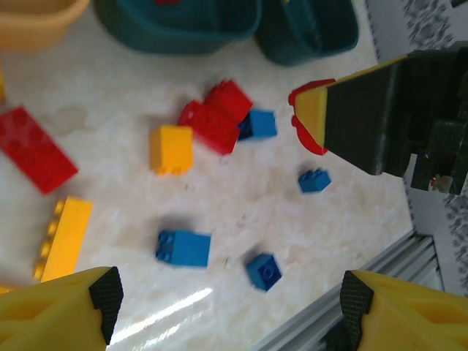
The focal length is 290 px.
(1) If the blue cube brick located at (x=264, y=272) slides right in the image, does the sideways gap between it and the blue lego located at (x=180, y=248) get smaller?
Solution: no
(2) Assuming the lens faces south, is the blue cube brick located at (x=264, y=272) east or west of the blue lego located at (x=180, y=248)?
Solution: west
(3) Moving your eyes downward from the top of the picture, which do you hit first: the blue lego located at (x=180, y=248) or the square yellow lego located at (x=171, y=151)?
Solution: the square yellow lego
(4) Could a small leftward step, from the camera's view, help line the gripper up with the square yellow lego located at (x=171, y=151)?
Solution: yes
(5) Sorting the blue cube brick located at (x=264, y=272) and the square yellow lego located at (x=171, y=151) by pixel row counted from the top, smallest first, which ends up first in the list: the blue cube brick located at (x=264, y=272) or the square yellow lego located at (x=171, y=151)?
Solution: the square yellow lego
